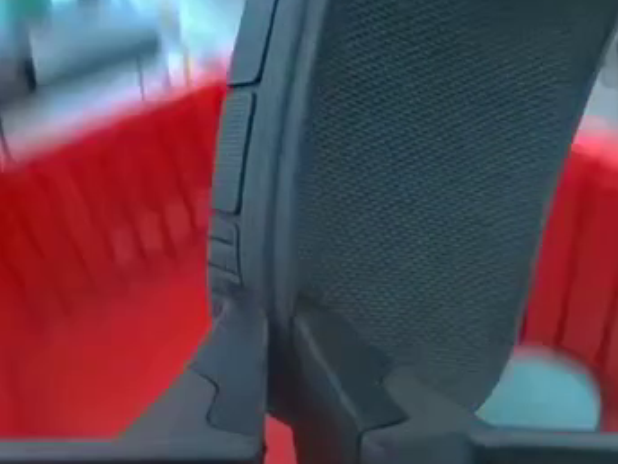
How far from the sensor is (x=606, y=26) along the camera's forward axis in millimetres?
151

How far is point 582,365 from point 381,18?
0.41 meters

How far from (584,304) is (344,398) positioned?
41.2cm

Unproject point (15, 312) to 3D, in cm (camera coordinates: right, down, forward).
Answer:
(-27.7, 7.6, 51.8)

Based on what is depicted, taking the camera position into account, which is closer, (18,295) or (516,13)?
(516,13)

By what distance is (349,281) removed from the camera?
4.90 inches

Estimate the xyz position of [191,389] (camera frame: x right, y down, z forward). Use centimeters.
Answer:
(-1.4, 1.8, 6.7)

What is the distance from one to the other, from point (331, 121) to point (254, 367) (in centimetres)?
5.6

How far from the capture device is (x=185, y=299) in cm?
57.0

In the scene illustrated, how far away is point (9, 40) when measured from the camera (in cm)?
39.6

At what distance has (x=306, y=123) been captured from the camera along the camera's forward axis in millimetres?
105

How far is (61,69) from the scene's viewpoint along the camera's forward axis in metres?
0.79

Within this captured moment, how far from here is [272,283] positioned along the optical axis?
0.10m

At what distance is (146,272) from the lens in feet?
1.95

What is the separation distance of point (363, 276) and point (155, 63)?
0.84 meters

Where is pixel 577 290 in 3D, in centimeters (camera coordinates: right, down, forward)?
(18.3, 4.0, 43.5)

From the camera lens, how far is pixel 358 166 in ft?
0.39

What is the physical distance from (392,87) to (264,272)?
4.6 centimetres

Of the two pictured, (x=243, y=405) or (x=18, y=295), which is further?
(x=18, y=295)

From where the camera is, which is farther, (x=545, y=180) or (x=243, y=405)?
(x=545, y=180)

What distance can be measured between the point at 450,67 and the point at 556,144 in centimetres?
4.1

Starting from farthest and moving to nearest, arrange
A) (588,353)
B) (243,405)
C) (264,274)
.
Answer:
(588,353) → (264,274) → (243,405)

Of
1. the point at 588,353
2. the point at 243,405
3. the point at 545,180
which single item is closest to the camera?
the point at 243,405
